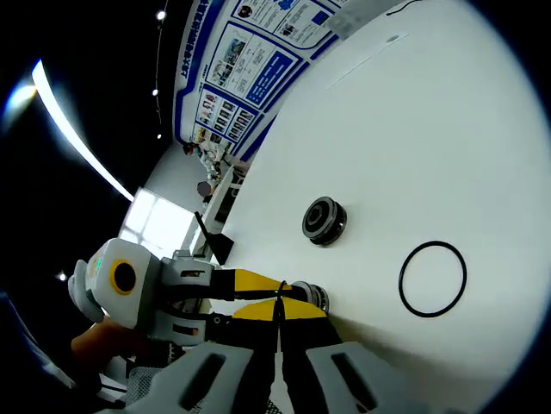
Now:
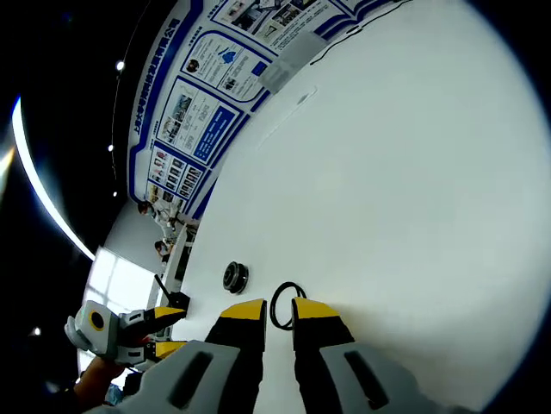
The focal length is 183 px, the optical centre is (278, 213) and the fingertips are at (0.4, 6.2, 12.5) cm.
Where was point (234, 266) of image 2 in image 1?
[329, 205]
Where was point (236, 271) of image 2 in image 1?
[332, 212]
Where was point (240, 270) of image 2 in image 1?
[338, 213]
